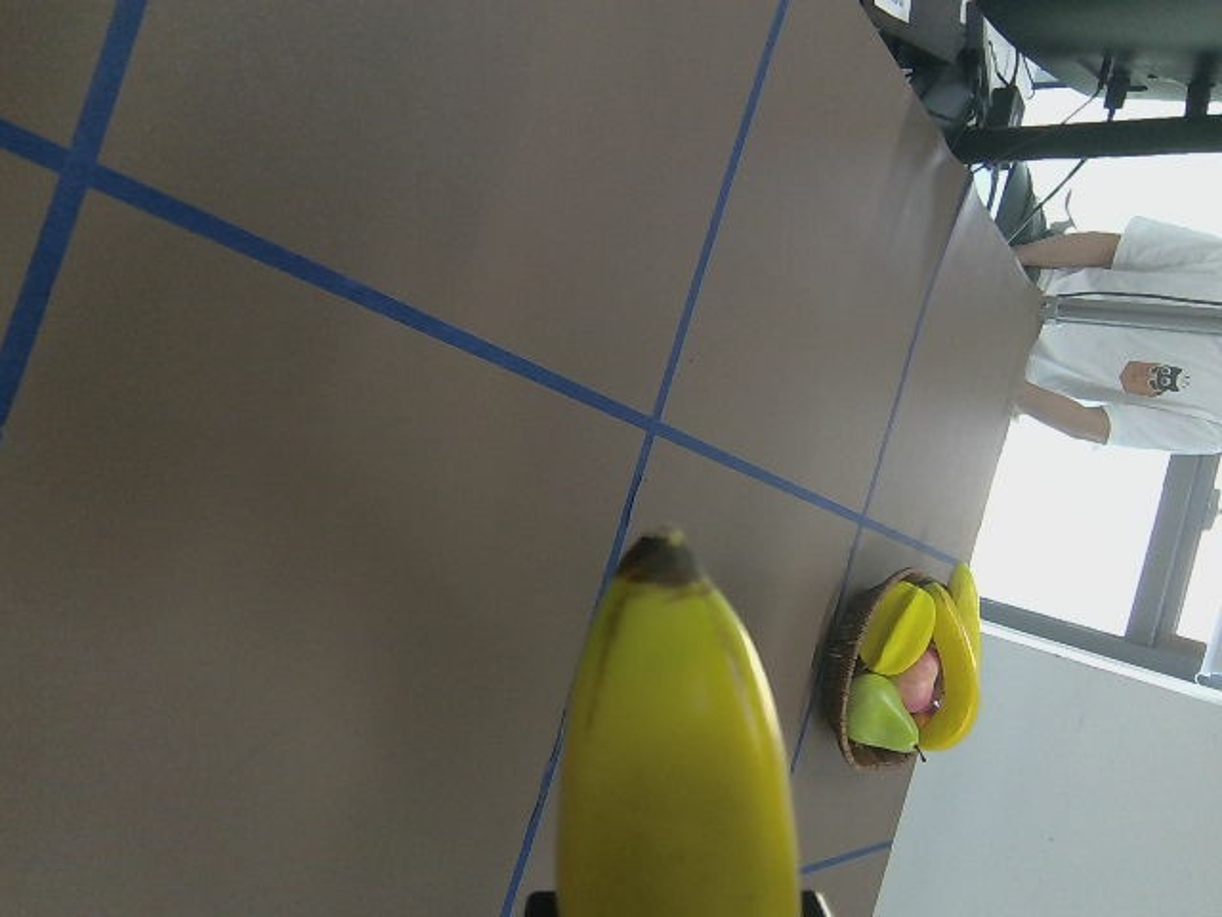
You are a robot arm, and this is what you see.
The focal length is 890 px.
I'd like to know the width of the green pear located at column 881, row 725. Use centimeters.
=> 6.5 centimeters.
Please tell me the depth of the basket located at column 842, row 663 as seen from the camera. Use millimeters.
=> 932 millimeters.
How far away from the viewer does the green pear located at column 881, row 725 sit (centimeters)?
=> 95.7 centimeters.
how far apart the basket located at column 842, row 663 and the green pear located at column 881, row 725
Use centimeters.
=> 9.0 centimeters.
